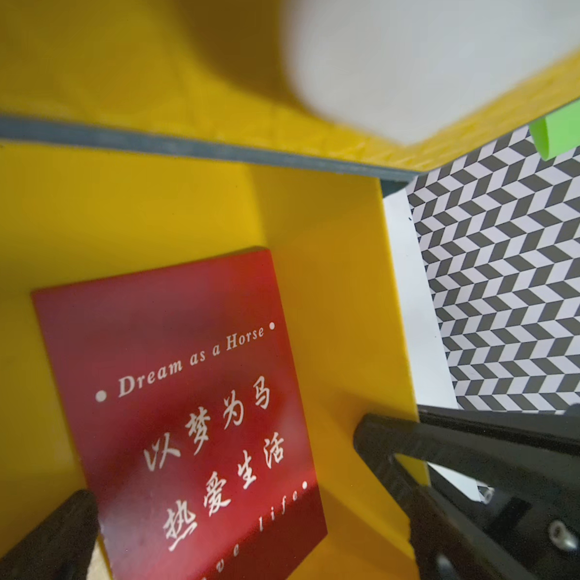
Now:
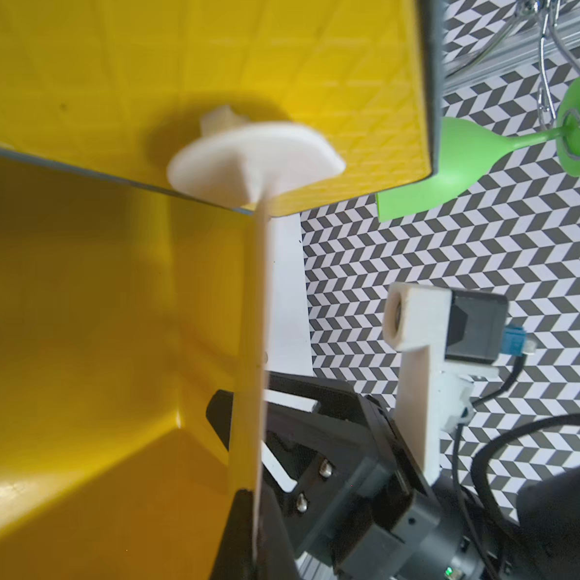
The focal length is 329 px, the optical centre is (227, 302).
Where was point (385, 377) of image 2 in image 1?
[559, 370]
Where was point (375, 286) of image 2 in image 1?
[524, 252]
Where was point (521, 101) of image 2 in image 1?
out of view
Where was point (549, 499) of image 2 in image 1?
moved
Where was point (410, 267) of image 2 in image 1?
[579, 219]
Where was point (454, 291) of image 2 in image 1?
moved
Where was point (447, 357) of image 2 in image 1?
out of view
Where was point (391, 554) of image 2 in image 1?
out of view
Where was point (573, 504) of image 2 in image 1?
out of view
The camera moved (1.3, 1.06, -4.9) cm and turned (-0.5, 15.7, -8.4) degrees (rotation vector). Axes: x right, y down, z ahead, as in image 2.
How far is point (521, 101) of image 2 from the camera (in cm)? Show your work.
Same point in image 1: out of view, so can't triangulate
Estimated depth: about 51.9 cm
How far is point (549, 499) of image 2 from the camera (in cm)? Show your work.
Same point in image 1: it moved, so can't triangulate
Estimated depth: about 14.3 cm
